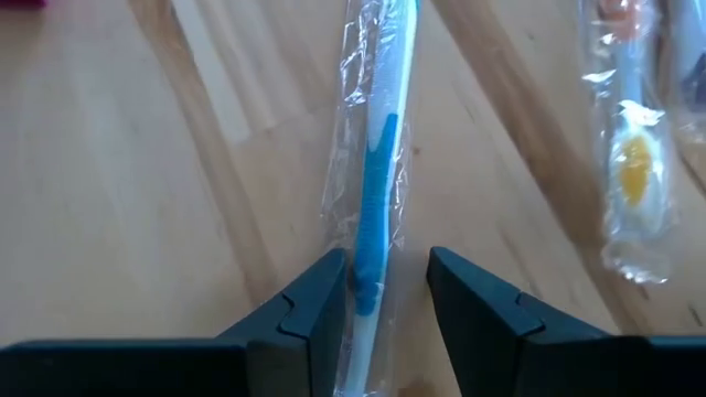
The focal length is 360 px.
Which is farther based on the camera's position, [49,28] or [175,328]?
[49,28]

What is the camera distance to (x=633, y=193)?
0.110 m

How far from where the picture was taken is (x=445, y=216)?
0.113 m

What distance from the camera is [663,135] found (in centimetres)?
11.3

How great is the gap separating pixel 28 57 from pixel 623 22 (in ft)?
0.681

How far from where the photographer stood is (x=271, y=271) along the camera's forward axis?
0.361ft

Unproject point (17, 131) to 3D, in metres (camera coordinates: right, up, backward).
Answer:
(-0.117, 0.023, -0.121)

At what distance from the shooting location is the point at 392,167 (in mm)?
109

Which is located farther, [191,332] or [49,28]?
[49,28]

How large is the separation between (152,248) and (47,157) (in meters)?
0.050

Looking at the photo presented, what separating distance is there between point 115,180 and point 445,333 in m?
0.114

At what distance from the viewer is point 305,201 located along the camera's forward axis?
0.374 feet

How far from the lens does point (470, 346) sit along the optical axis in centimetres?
7.6

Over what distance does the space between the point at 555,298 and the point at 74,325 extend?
5.78 inches

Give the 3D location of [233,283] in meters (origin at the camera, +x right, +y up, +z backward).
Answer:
(-0.039, -0.026, -0.110)

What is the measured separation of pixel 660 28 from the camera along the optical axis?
11.8 centimetres
